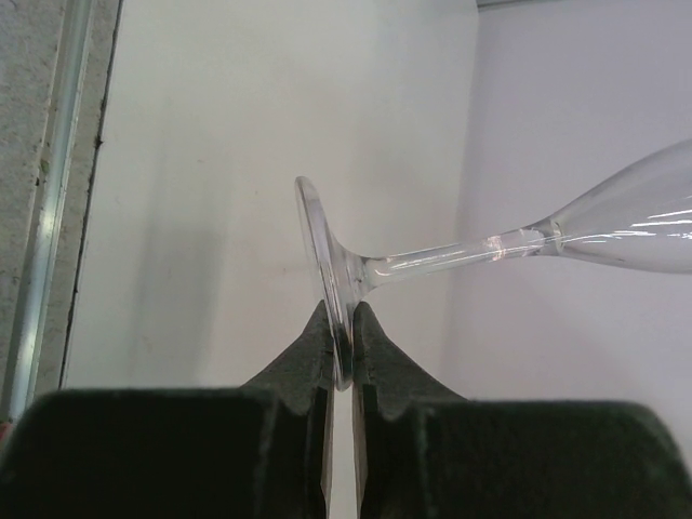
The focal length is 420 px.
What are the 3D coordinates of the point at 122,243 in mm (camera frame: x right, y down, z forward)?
(-96, -7, 178)

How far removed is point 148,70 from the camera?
18.1 centimetres

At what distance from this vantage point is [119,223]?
0.176m

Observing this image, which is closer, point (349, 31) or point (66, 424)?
point (66, 424)

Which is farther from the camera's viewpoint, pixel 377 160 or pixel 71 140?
pixel 377 160

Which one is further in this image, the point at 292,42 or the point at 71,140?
the point at 292,42

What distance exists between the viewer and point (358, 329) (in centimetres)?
11.2

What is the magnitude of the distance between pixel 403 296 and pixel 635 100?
56.2cm

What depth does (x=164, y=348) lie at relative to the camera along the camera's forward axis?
20.4cm

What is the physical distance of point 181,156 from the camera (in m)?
0.201

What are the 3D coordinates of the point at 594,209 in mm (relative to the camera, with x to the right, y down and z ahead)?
(86, -17, 147)

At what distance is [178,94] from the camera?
0.197m

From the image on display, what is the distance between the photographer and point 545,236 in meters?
0.147

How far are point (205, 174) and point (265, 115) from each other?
6.3cm

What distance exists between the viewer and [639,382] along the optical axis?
68.7 cm

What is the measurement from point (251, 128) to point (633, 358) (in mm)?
733

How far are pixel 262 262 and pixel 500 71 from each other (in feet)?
2.470

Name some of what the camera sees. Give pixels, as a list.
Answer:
- clear wine glass (433,260)
